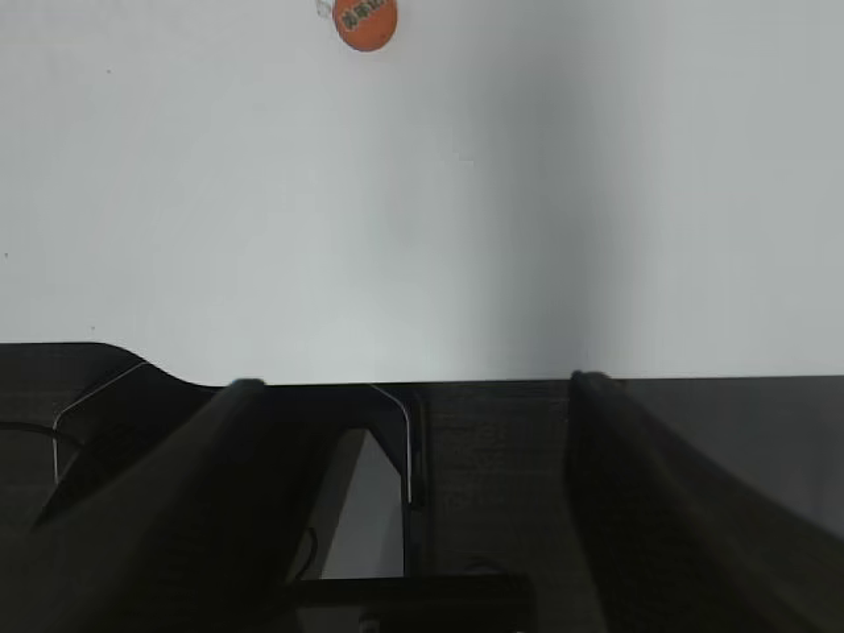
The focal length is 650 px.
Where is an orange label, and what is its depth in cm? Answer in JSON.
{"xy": [367, 23], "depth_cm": 29.6}
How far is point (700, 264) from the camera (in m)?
0.32
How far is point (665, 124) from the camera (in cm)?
31.1
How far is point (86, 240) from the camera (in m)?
0.32
